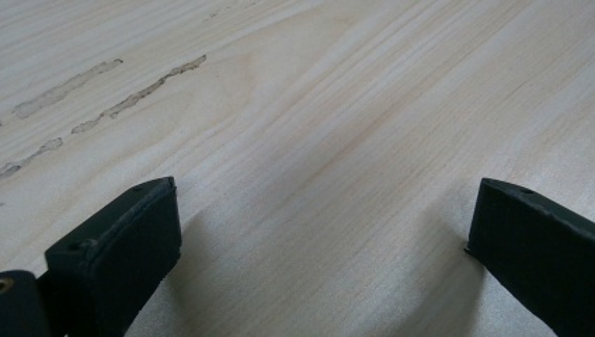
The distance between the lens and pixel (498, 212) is 7.3 centimetres.
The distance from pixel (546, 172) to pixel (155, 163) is 14.9 centimetres.
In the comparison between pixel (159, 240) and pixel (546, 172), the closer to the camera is pixel (159, 240).
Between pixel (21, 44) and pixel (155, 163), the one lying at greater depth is pixel (21, 44).
